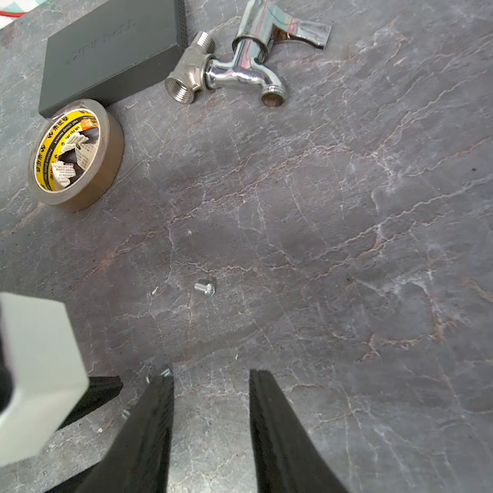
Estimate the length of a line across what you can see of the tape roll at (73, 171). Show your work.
Actual span ≈ 9.5 cm
Opposite edges: (50, 205), (104, 108)
Span in pixels = sqrt((104 - 50)^2 + (205 - 108)^2) = 111 px
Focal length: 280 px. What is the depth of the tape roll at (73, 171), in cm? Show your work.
Distance = focal length * actual span / span in pixels = 280 * 9.5 / 111 = 24.0 cm
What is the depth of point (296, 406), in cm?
15.2
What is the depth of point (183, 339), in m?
0.187
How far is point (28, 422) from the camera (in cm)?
7.3
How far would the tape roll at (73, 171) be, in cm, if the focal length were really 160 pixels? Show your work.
Distance = focal length * actual span / span in pixels = 160 * 9.5 / 111 = 13.7 cm
